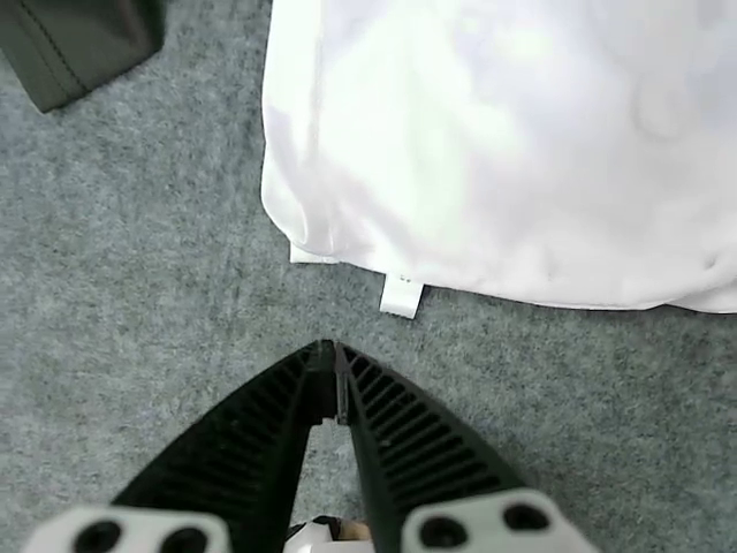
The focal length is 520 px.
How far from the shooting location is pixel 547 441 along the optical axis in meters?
0.228

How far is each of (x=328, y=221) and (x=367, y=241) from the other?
17mm

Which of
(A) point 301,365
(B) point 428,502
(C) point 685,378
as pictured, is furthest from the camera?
(C) point 685,378

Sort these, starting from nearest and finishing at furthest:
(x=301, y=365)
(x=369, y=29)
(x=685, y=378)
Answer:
(x=301, y=365), (x=369, y=29), (x=685, y=378)

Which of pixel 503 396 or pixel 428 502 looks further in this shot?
pixel 503 396

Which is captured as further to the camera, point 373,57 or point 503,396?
point 503,396

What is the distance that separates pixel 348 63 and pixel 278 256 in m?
0.078

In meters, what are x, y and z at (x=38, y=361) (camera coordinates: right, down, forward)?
(-0.134, 0.039, 0.224)

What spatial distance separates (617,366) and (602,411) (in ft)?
0.069

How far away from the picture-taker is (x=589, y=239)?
205mm

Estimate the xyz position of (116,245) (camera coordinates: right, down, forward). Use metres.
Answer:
(-0.095, -0.010, 0.211)

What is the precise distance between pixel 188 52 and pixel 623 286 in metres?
0.189

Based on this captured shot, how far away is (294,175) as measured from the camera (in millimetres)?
198

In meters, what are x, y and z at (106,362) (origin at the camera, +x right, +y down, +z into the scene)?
(-0.105, 0.039, 0.223)

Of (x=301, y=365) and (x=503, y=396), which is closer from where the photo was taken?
(x=301, y=365)

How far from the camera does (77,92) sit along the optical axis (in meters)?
0.195

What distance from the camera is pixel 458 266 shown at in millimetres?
208

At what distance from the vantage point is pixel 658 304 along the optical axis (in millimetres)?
209

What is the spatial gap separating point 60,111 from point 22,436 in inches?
5.61

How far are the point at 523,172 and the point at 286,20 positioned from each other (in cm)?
10.3

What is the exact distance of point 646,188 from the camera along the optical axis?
197mm

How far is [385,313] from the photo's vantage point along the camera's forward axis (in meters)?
0.216

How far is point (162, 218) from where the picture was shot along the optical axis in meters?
0.208
